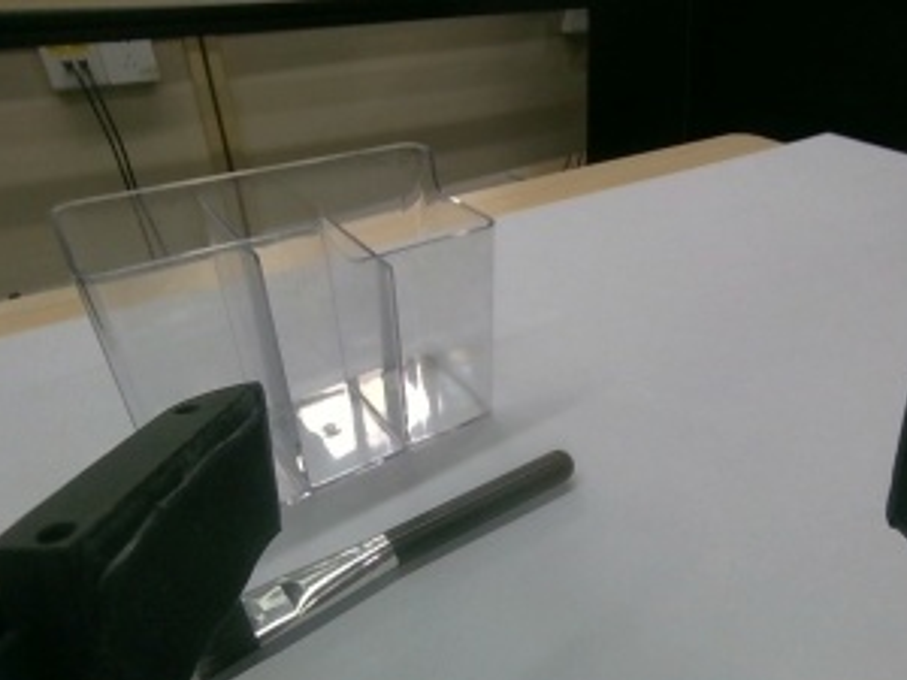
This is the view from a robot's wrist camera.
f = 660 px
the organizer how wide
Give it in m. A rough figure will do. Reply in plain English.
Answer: Somewhere near 0.12 metres.
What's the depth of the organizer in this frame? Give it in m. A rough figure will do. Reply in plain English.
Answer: About 0.19 metres from the camera.
